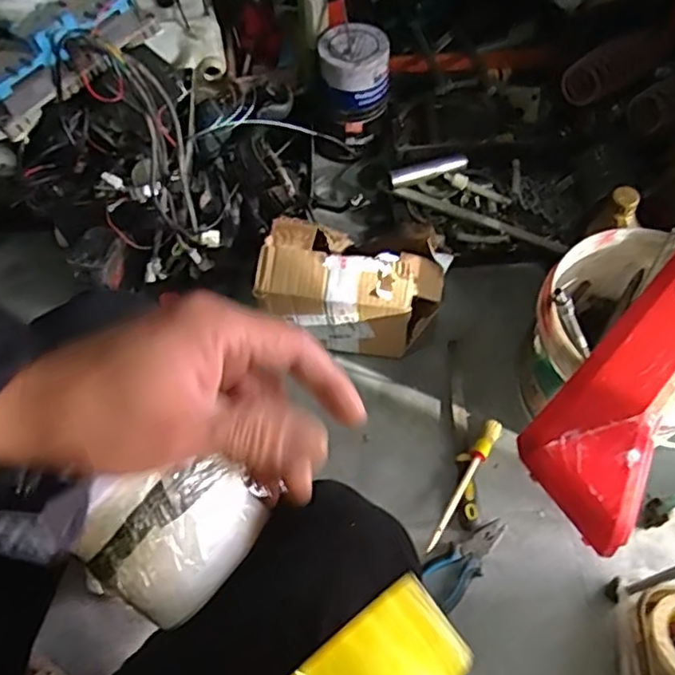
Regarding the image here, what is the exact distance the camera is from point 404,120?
4.156ft

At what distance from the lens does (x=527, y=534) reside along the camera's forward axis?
2.868 feet

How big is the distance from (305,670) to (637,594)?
2.233 feet

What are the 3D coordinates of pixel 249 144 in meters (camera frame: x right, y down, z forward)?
(-0.149, -0.326, 1.052)

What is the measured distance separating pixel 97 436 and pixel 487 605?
2.378 ft

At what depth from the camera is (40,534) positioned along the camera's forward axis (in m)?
0.29

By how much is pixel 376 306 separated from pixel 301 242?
155 mm

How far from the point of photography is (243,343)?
0.27 m

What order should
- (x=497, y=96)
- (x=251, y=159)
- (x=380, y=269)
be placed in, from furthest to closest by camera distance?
1. (x=497, y=96)
2. (x=251, y=159)
3. (x=380, y=269)

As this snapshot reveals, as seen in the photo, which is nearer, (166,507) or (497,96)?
(166,507)

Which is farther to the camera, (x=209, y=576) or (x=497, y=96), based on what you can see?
(x=497, y=96)

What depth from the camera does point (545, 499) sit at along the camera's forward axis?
902 mm

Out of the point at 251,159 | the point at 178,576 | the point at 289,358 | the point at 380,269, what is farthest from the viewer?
the point at 251,159

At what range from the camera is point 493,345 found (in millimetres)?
1019

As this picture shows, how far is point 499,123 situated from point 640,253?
48.1cm

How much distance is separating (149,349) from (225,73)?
1.08 meters

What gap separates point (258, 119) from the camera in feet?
3.51

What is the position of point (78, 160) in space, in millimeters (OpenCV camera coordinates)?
(-427, -292, 1037)

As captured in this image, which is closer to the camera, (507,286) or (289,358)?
(289,358)

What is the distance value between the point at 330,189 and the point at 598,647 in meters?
0.87

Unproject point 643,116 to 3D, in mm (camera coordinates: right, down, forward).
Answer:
(552, -400, 1107)

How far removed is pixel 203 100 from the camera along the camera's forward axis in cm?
119.9

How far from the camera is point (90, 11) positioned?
0.96 metres
